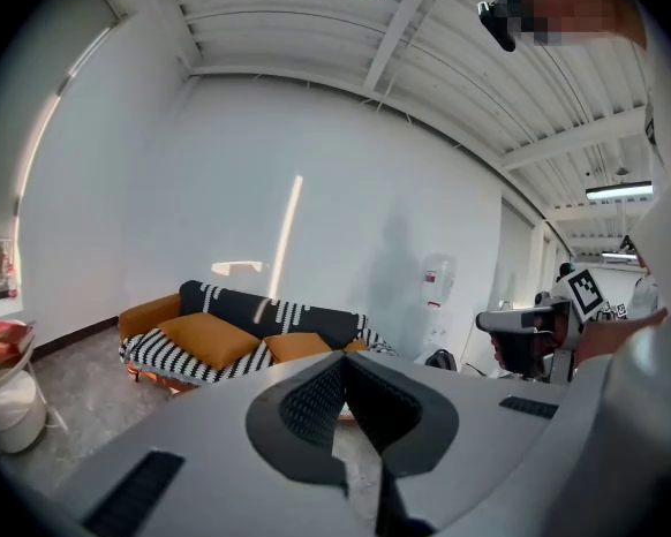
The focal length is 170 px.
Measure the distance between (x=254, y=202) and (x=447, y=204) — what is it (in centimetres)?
175.0

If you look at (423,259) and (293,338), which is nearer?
(293,338)

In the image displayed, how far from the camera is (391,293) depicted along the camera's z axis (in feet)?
4.721

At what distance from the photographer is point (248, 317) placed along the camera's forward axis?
116.3 cm

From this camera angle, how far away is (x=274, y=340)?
3.137ft

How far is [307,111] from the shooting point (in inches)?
47.38

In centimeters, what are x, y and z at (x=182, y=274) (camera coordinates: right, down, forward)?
(-120.1, 4.8, 111.8)

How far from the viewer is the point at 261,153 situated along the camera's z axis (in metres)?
1.167

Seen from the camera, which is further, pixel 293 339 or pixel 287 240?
pixel 287 240

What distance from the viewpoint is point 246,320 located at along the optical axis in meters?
1.153

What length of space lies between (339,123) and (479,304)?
2.402 metres

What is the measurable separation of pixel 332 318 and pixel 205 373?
907 millimetres

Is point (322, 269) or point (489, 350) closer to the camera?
point (322, 269)

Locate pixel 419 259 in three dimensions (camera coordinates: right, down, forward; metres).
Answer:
(0.749, -0.078, 1.464)

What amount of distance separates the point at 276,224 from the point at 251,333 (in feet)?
2.702

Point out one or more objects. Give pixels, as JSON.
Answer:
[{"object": "white water dispenser", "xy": [432, 301]}]

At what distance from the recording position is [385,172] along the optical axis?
4.457ft

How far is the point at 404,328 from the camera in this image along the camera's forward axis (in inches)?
58.07
